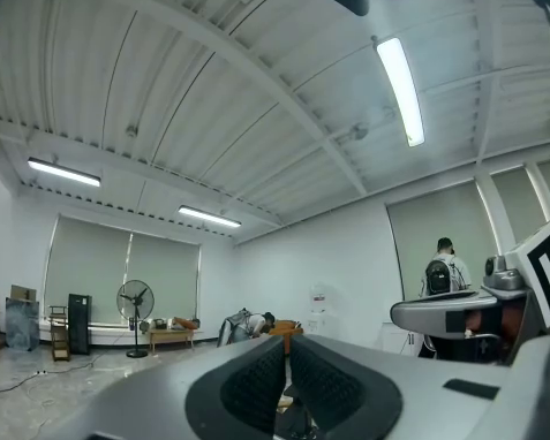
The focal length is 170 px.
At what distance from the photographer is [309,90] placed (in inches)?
54.87

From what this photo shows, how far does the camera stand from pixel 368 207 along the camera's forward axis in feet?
8.921

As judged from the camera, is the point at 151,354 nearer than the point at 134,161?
No

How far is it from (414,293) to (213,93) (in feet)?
11.116

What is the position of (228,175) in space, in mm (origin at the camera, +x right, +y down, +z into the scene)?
(-674, -660, 2513)

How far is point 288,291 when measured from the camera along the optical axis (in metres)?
3.240

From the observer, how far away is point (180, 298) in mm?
3415

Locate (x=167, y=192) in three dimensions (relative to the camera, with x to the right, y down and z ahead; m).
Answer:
(-1.856, -0.508, 2.781)

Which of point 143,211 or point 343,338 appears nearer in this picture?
point 343,338

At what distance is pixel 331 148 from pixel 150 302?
362.7 centimetres

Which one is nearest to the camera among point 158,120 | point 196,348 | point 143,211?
point 158,120

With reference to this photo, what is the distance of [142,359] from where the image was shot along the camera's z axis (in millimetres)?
1922

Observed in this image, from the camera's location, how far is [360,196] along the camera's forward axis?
2667 mm

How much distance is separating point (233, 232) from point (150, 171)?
2768mm

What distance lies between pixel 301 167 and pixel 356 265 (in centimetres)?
175.2

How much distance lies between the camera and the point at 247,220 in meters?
3.929

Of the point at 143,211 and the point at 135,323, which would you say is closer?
the point at 135,323

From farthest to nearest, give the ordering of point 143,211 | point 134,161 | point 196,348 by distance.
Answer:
point 143,211, point 196,348, point 134,161

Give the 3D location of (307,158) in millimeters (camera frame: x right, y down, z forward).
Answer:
(413, -808, 2207)

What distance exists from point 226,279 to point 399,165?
14.645 ft

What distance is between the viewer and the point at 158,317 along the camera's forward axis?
2.940 metres

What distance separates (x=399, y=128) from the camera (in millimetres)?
1651

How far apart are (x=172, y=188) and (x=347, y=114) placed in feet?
7.841
